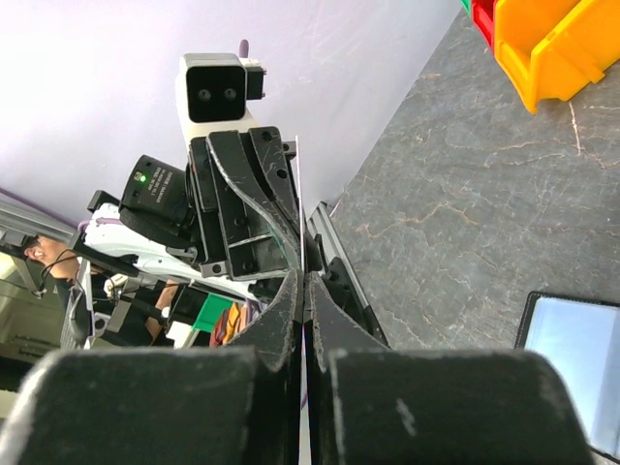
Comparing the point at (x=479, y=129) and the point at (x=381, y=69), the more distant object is the point at (x=381, y=69).
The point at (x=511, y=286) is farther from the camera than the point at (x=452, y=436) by 33.0 centimeters.
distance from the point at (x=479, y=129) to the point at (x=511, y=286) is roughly 22.4 centimeters
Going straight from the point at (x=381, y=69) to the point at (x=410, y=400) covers 78.3 centimeters.
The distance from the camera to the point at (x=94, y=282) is 76.8 centimeters.
